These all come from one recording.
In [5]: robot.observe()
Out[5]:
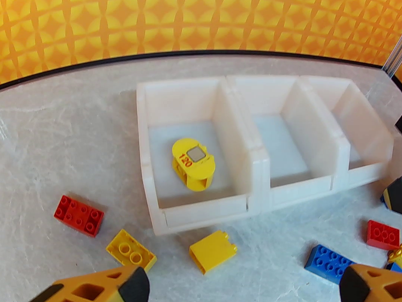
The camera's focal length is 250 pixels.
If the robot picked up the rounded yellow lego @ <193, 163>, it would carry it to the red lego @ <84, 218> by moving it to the left in the frame.
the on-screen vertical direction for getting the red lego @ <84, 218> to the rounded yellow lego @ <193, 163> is up
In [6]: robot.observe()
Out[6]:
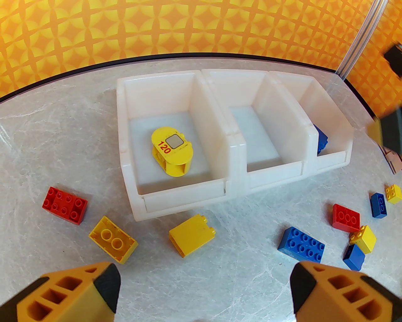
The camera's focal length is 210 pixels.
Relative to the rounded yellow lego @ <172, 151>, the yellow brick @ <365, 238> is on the right in the image.
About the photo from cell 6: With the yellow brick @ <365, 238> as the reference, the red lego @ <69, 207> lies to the left in the picture.
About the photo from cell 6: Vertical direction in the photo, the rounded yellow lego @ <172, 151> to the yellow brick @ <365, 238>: down.
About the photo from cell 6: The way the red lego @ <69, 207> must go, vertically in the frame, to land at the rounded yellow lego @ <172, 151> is up.
